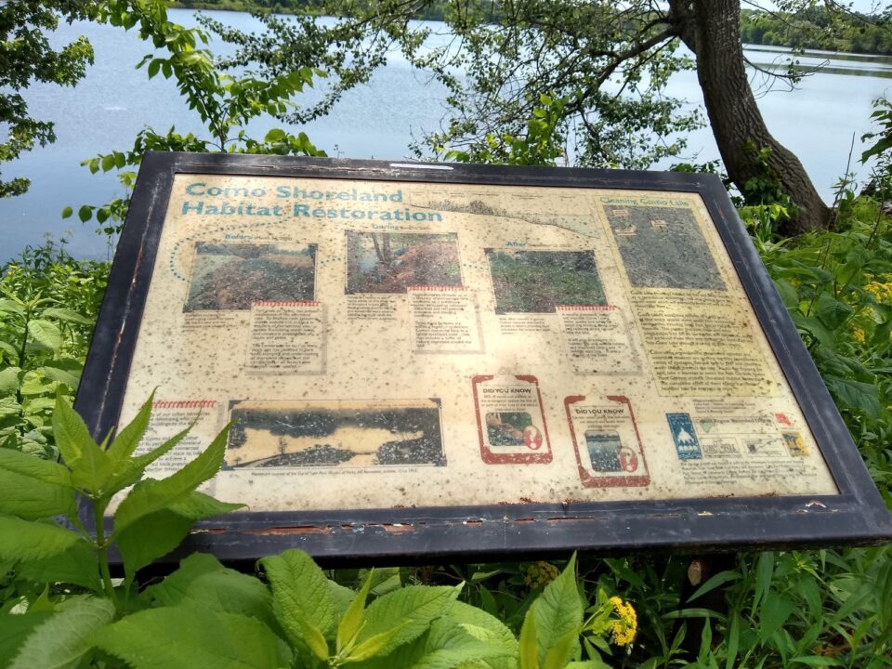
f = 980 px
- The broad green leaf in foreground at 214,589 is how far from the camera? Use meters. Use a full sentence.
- Looking through the camera, the broad green leaf in foreground at 214,589 is about 0.935m away.
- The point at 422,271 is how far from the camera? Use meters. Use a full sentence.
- Looking through the camera, the point at 422,271 is about 1.389m away.
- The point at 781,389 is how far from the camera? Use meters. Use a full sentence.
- Looking through the camera, the point at 781,389 is about 1.344m away.
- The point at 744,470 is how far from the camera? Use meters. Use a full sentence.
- Looking through the camera, the point at 744,470 is about 1.247m away.
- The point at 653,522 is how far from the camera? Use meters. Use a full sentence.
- Looking through the camera, the point at 653,522 is about 1.176m away.
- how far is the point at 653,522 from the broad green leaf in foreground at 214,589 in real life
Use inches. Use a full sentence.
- Between the broad green leaf in foreground at 214,589 and the point at 653,522, the distance is 20.8in.
